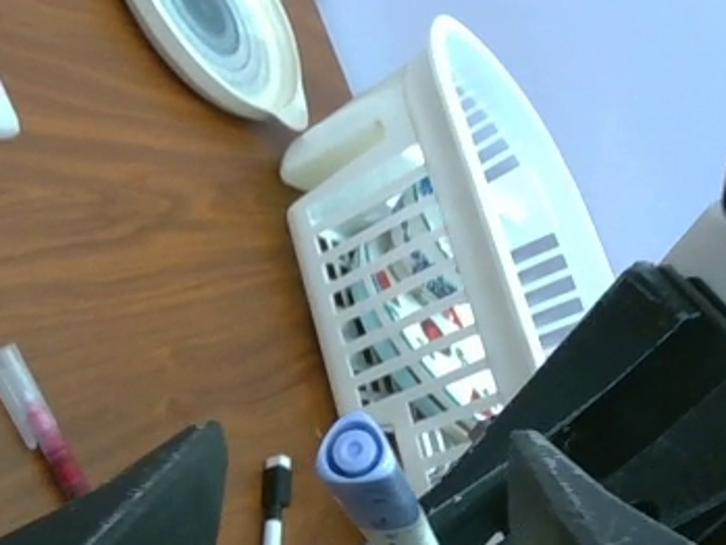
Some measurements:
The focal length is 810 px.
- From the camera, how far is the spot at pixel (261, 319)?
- 53.1 centimeters
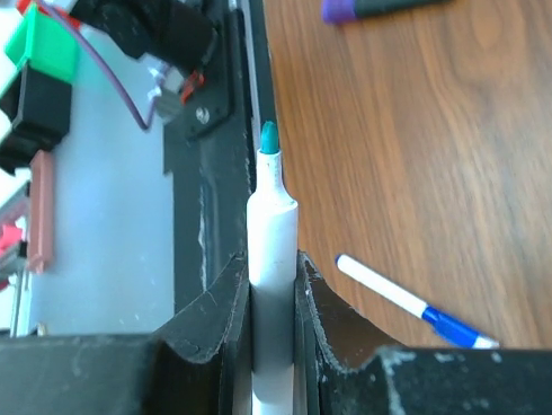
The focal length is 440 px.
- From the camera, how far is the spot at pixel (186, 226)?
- 43.3 centimeters
